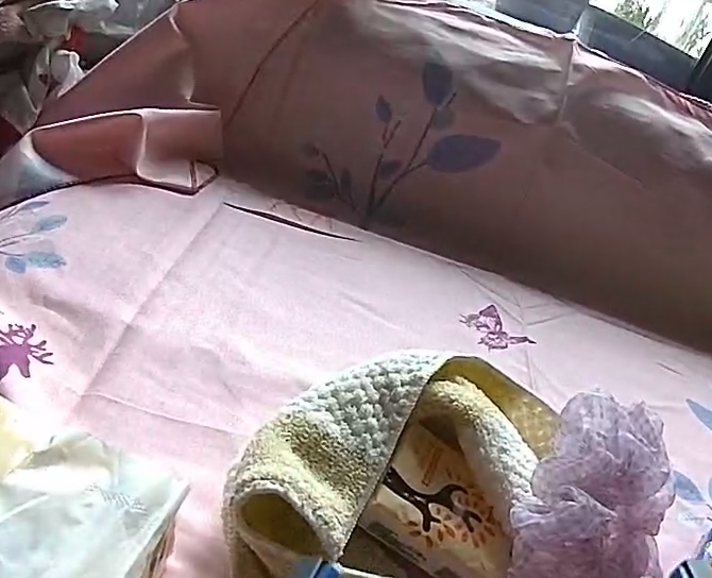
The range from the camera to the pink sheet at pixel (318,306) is 16.6 in.
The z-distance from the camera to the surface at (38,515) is 7.1 in.
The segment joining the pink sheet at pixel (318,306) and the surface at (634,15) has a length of 44.4 in.
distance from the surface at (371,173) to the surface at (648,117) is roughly 10.8 in
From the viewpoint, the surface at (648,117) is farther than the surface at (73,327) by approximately 9.7 in.
